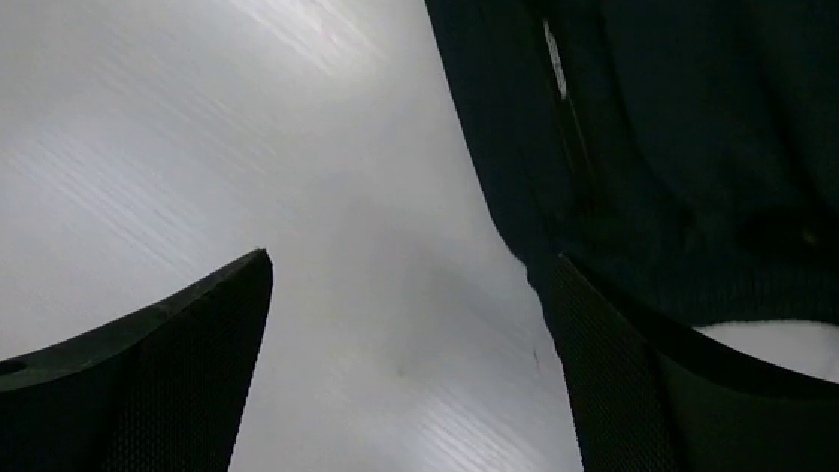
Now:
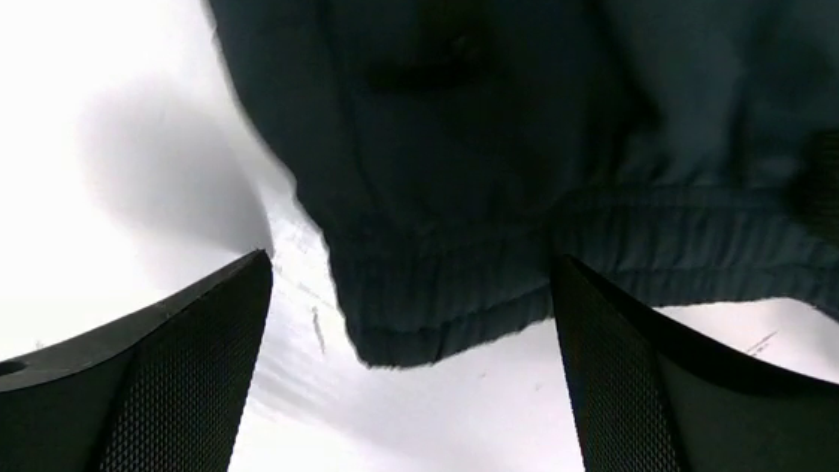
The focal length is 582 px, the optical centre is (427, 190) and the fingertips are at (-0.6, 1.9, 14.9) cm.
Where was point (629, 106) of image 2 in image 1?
[678, 212]
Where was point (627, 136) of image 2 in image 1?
[683, 229]
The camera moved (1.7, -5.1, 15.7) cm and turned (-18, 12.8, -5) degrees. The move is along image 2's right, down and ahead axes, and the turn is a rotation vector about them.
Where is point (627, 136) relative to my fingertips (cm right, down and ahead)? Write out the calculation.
Match in image 1: (683, 229)
Lens distortion: too large to triangulate
Depth by eye ≈ 15.2 cm
Right of the camera = (x - centre x) * depth / focal length = (627 - 427) * 15.2 / 582 = 5.2 cm
Down from the camera = (y - centre y) * depth / focal length = (136 - 190) * 15.2 / 582 = -1.4 cm
From the fingertips = (right, down, depth) - fingertips = (5.2, -1.4, 15.2) - (-0.6, 1.9, 14.9) = (5.8, -3.3, 0.3) cm
Between the fingers? no
